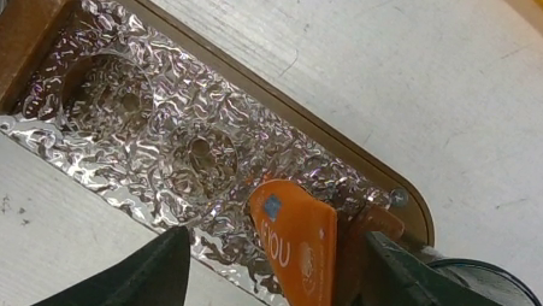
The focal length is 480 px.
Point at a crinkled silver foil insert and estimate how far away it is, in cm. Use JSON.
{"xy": [157, 134], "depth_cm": 20.8}
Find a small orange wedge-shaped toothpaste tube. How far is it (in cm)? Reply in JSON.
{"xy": [296, 225], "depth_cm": 14.0}
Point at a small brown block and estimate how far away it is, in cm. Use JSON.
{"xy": [21, 39], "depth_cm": 18.9}
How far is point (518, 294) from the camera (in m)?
0.185
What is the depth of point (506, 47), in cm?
30.6
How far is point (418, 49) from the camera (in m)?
0.303
